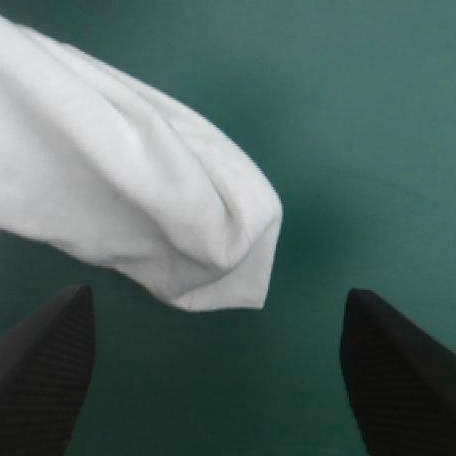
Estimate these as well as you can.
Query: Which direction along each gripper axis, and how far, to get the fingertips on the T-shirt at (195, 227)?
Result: left: 0.6 centimeters / up: 1.4 centimeters / forward: 2.6 centimeters
